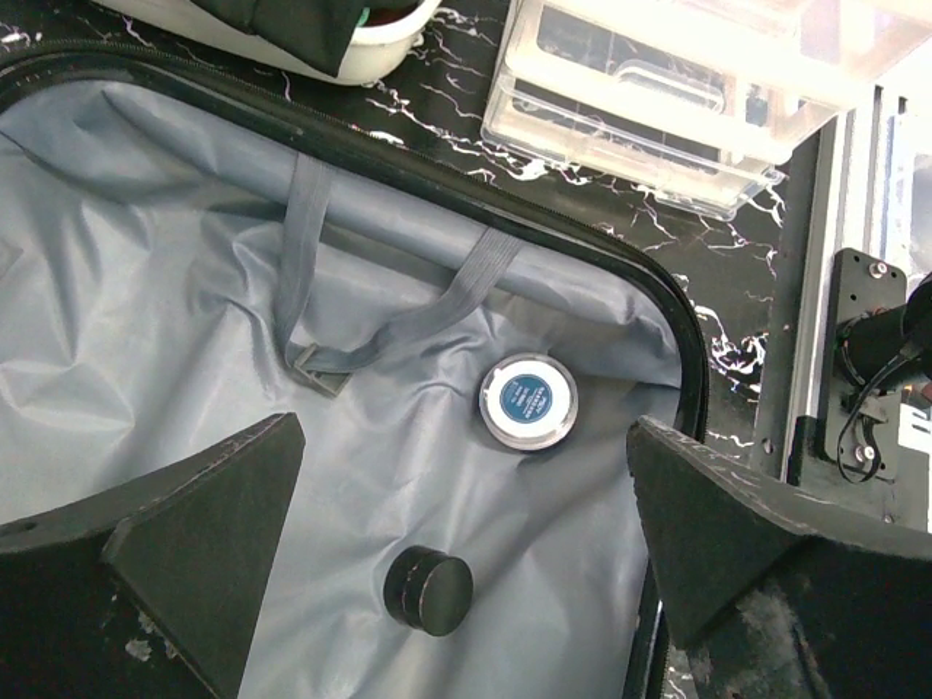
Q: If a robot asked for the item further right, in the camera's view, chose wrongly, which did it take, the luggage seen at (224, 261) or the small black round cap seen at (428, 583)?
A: The luggage
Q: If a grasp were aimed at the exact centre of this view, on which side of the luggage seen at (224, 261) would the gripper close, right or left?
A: Right
